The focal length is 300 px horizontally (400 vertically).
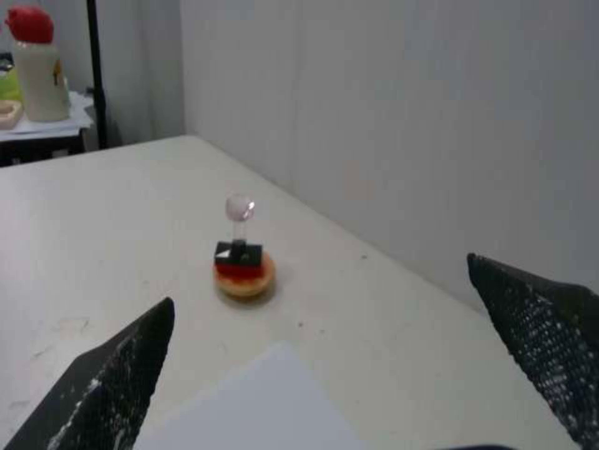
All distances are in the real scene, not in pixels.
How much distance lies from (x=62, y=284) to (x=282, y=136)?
1.193 ft

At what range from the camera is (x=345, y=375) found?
0.290 m

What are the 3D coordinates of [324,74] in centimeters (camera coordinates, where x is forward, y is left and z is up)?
(47.3, -3.9, 17.9)

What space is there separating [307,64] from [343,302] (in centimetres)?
29.7

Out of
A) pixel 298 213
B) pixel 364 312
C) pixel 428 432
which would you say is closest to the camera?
pixel 428 432

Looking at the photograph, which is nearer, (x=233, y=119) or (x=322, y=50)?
(x=322, y=50)

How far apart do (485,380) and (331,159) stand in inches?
12.08

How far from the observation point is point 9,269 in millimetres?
340

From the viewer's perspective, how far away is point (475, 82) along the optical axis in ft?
1.115

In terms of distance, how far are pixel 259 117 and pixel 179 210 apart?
0.210 meters

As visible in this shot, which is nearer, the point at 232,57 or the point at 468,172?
the point at 468,172

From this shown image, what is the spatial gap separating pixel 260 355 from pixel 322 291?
10.7 cm

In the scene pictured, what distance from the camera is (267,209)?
50.0cm

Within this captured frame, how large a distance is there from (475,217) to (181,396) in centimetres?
35.2

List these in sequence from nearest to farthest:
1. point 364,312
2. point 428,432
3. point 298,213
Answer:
point 428,432 < point 364,312 < point 298,213

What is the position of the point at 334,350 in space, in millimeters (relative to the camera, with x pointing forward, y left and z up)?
(311, -35, -95)

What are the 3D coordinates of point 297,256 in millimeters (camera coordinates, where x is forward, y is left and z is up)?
(418, 3, -30)

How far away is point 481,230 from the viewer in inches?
14.25

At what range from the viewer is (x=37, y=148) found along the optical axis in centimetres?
74.5

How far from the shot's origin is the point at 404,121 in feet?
1.319

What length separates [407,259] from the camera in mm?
434

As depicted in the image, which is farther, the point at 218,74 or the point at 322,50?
the point at 218,74

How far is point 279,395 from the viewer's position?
0.880ft
